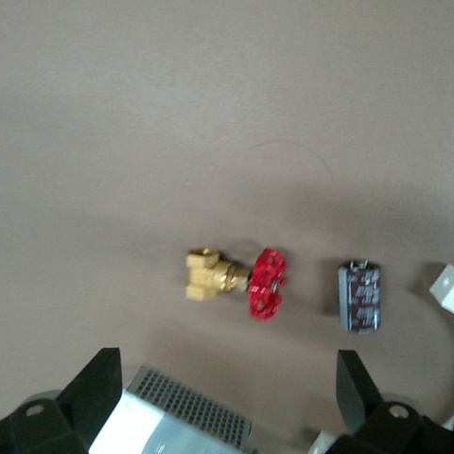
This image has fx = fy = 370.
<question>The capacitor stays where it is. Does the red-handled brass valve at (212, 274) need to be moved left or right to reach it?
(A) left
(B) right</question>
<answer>B</answer>
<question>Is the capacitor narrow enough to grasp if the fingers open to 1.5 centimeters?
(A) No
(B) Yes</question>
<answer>A</answer>
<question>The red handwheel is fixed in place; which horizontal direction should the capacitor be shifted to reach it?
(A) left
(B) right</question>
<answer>A</answer>
